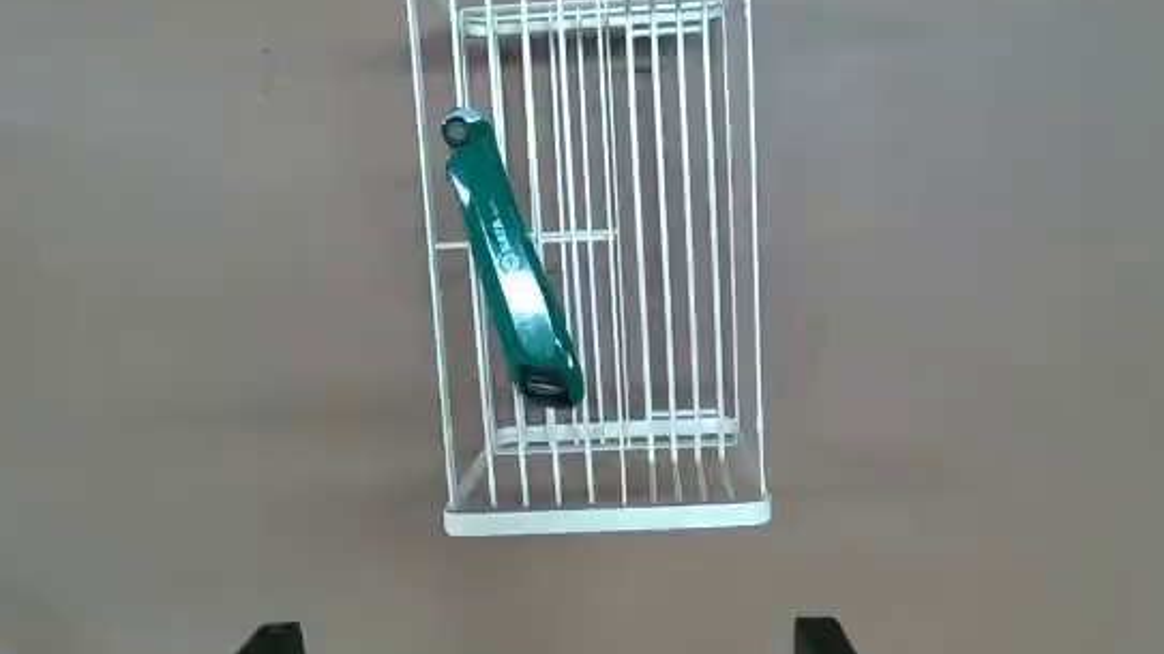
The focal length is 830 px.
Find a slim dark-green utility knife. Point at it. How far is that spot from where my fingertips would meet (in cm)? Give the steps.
Where the fingertips would meet: at (557, 625), depth ≈ 15.6 cm
Slim dark-green utility knife: at (526, 314), depth ≈ 43.4 cm
Forward = object depth − fingertip depth = 43.4 − 15.6 = 27.8 cm
Right of the fingertips ≈ -3.1 cm
Down from the fingertips ≈ -6.5 cm
Total distance = √(forward² + right² + down²) = √(27.8² + (-3.1)² + (-6.5)²) = 28.7 cm
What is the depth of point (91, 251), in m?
0.62
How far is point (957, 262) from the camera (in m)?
0.59
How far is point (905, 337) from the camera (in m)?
0.60
